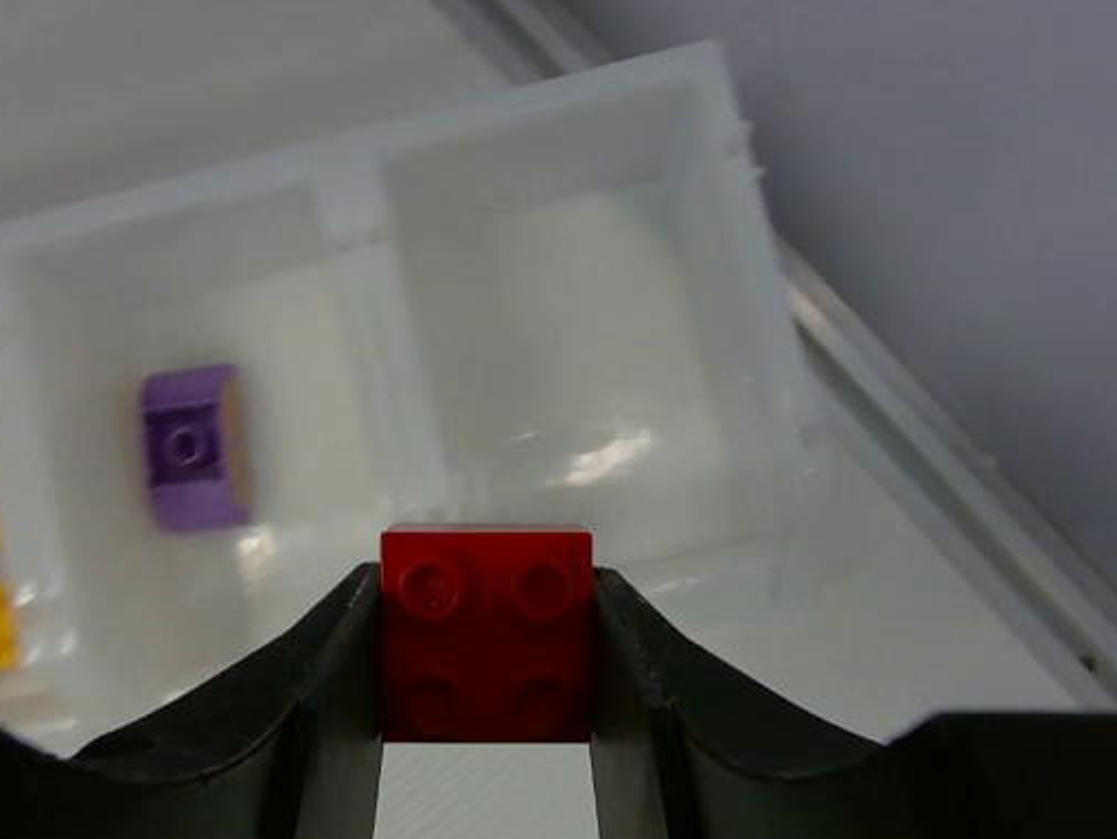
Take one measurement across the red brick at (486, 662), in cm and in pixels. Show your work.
Real size ~ 3.2 cm
Edge pixels: (486, 529), (486, 741)
Apparent size = 741 - 529 = 212 px
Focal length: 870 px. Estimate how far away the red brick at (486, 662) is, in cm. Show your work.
Distance from the camera = focal length * real size / apparent size = 870 * 3.2 / 212 = 13.1 cm
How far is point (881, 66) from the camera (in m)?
0.26
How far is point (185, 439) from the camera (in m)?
0.33
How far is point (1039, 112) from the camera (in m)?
0.22
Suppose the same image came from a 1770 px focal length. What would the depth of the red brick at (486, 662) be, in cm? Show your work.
Distance from the camera = focal length * real size / apparent size = 1770 * 3.2 / 212 = 26.7 cm
